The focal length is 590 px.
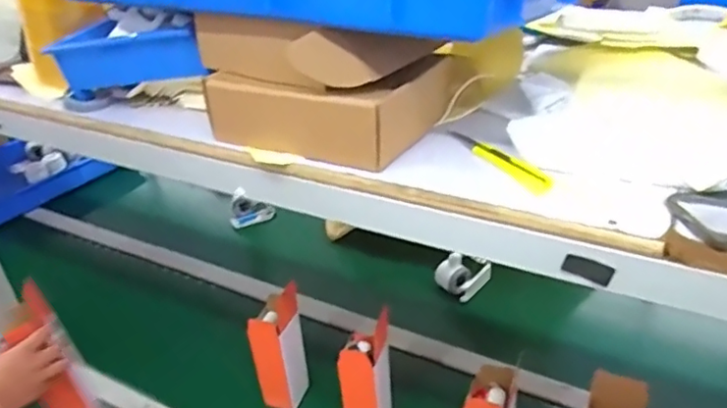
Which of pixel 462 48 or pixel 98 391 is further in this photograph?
pixel 98 391

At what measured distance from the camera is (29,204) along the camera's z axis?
174.5 centimetres

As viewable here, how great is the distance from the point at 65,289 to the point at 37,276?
7.3 cm

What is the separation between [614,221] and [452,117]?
24.7cm

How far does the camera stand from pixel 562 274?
1.637 ft

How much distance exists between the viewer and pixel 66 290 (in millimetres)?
1411

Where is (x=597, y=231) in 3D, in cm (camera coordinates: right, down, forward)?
(18.2, 2.2, 46.1)

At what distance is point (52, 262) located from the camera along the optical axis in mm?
1437

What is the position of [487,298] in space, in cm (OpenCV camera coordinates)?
(27.1, 20.6, 129.4)

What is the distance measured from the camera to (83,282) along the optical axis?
142.7 centimetres

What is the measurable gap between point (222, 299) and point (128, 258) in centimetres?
27.2

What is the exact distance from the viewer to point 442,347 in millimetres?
1111

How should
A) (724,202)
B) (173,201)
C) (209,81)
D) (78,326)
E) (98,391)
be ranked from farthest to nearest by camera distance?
1. (173,201)
2. (78,326)
3. (98,391)
4. (209,81)
5. (724,202)

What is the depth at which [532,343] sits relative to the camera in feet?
4.266

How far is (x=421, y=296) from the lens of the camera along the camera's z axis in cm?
132.2

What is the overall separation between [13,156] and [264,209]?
38.30 inches

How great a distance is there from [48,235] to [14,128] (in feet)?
2.655

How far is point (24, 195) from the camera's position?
166.1cm

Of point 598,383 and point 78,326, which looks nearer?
point 598,383

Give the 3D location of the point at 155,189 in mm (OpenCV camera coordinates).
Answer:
(-663, -45, 1896)

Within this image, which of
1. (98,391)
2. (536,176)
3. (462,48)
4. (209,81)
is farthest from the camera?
(98,391)

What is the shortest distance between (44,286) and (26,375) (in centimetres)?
65.4

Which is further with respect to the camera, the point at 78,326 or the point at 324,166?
the point at 78,326
